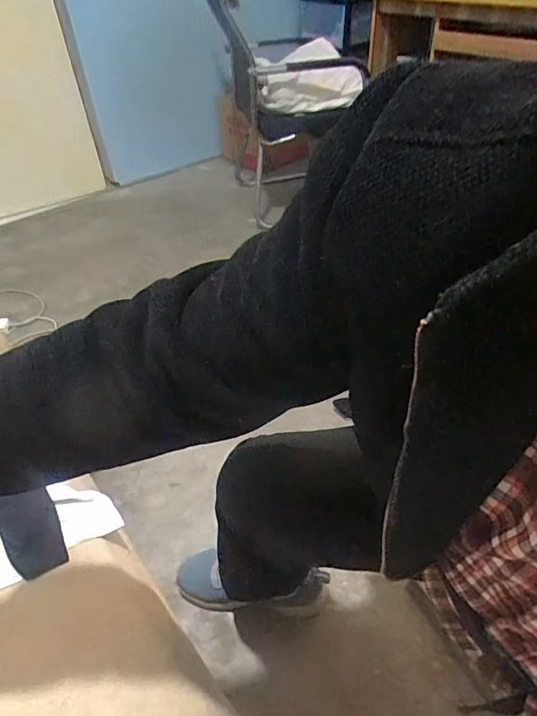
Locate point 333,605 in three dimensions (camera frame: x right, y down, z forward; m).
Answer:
(0.118, 0.452, 0.834)

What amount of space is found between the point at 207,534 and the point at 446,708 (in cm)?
49.9

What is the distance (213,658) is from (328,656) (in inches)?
7.78

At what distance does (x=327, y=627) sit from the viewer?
816mm

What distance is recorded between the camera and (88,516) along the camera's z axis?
61.3 cm

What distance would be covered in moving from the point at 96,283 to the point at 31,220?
37.8 cm

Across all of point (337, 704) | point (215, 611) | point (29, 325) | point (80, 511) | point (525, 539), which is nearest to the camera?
point (525, 539)

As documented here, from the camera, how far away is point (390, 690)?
74.7cm

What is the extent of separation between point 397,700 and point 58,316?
154.1 centimetres

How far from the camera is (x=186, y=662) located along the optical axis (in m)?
0.51

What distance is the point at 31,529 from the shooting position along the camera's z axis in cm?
57.1

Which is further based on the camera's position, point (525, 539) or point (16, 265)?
point (16, 265)

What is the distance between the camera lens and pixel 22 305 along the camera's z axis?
1.60 meters

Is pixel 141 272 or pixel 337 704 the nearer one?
pixel 337 704

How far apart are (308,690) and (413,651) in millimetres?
188

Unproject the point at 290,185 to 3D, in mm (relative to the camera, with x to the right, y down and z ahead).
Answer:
(101, -797, 2114)

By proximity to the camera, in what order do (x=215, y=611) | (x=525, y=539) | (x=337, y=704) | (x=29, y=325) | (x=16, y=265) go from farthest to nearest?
1. (x=16, y=265)
2. (x=29, y=325)
3. (x=215, y=611)
4. (x=337, y=704)
5. (x=525, y=539)

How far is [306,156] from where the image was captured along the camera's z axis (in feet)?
7.27

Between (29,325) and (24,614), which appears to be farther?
(29,325)

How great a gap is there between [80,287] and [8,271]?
26.0 cm

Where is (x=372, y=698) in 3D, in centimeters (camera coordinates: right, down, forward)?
(16.9, 55.4, 74.5)

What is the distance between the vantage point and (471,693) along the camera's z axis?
0.72 meters

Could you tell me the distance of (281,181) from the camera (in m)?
2.04
